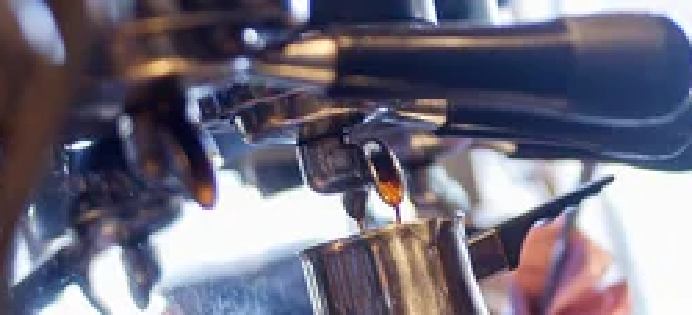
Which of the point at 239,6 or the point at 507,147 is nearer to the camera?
the point at 239,6

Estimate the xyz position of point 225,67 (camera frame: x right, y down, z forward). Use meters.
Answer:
(-0.04, -0.03, 0.50)

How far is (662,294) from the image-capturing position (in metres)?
3.06

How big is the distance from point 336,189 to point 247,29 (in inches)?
13.6

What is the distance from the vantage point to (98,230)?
0.72 metres

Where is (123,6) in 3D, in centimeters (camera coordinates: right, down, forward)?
(-6, -4, 42)

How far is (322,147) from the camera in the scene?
82 cm

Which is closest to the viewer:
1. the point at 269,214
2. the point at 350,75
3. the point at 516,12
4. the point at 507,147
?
the point at 350,75

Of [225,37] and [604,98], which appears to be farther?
[604,98]

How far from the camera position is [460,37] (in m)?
0.59

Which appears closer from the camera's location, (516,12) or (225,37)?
(225,37)

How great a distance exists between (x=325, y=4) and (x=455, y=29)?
0.20 m

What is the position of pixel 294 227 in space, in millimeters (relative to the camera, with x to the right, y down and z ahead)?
(-37, 51, 1136)

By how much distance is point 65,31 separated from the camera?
359mm

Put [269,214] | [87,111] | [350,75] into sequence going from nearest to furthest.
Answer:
[87,111], [350,75], [269,214]

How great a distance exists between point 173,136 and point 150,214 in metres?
0.18

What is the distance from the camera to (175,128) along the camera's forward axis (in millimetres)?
544

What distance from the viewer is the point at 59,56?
40cm

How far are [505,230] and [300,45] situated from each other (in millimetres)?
392

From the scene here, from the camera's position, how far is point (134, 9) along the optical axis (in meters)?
0.46

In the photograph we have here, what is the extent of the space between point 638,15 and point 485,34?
6cm

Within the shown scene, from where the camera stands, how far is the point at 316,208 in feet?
3.78

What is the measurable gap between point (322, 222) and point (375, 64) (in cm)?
58
